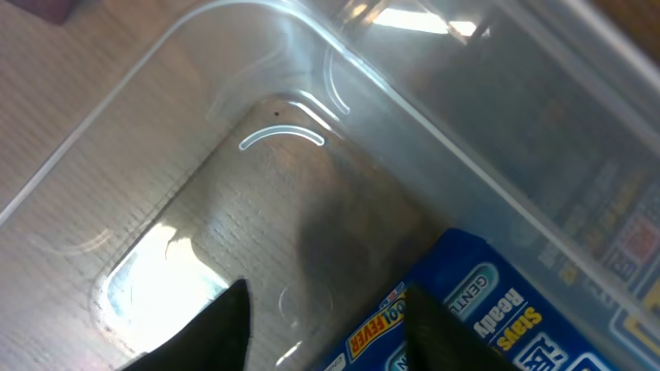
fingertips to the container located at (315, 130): 6.4 cm
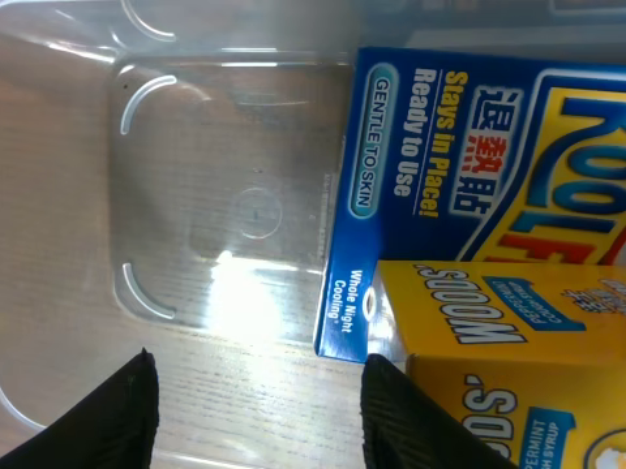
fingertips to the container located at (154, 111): 11.7 cm
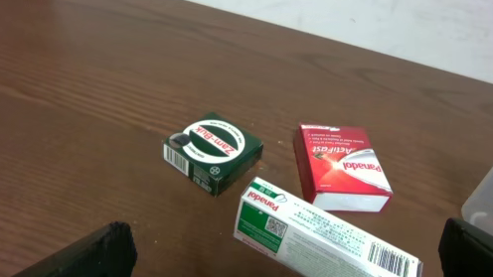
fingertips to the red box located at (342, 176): 19.5 cm
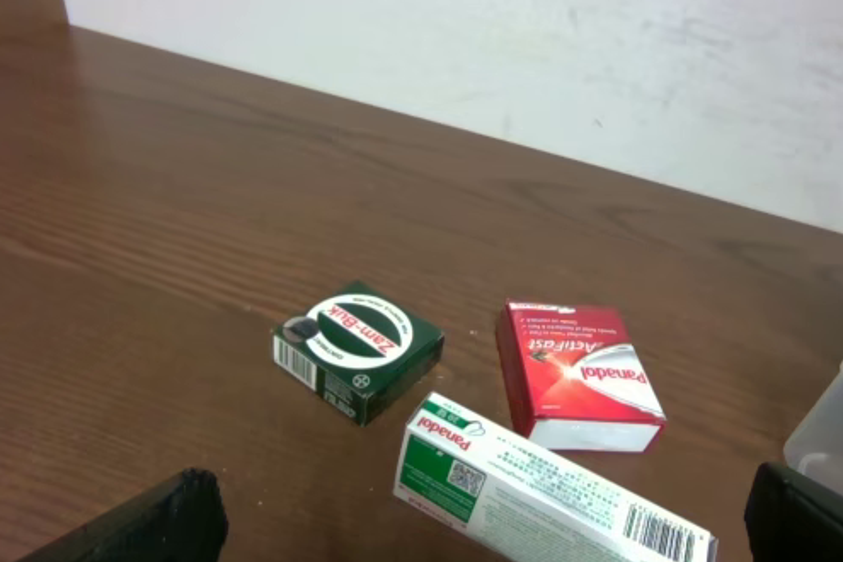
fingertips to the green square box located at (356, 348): 19.3 cm
